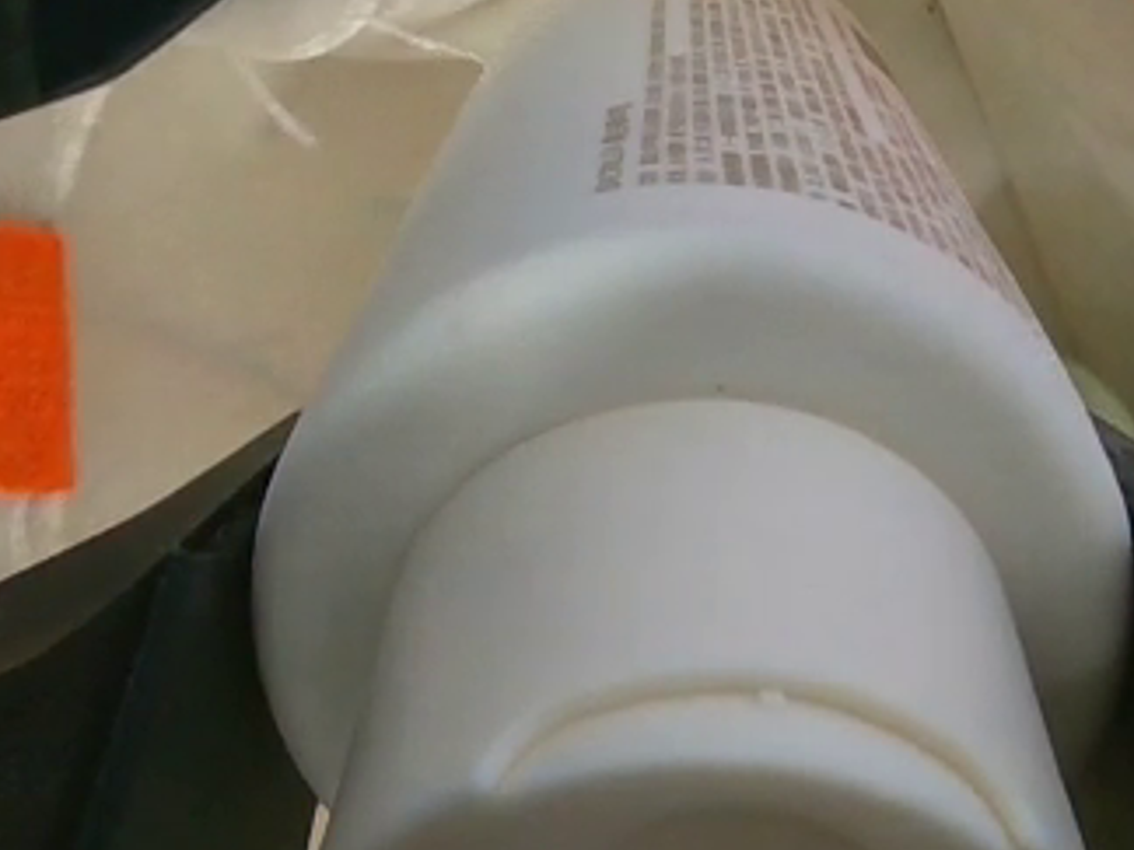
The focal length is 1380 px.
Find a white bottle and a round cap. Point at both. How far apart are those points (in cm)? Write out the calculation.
White bottle: pixel (698, 533), depth ≈ 8.2 cm
Round cap: pixel (705, 795), depth ≈ 6.8 cm
Offset across the image ≈ 1.0 cm
Depth offset = 8.2 - 6.8 = 1.4 cm
Total distance = √(offset across the image² + depth offset²) = √(1.0² + 1.4²) = 1.7 cm
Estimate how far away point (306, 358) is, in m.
0.25
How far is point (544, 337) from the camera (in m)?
0.09
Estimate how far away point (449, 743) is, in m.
0.07
